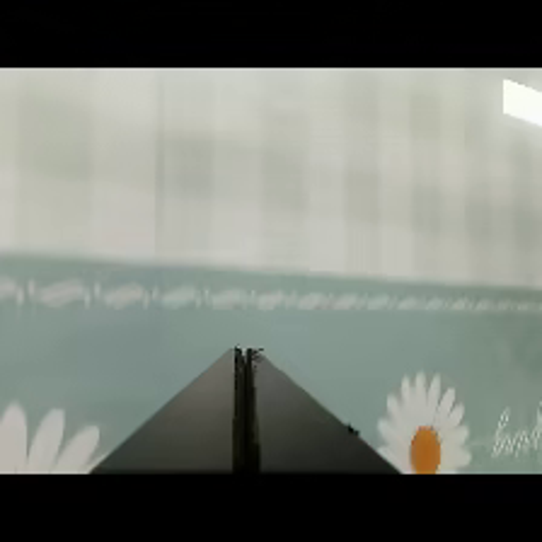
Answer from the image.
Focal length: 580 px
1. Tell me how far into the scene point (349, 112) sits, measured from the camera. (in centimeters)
About 43.7 cm from the camera.
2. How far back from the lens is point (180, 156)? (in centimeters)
Depth: 34.7 cm.
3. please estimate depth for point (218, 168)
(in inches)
Roughly 14.3 in.
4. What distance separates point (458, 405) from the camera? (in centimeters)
Depth: 49.4 cm.
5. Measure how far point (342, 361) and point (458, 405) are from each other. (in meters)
Somewhere around 0.142 m.
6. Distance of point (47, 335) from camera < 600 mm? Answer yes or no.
yes
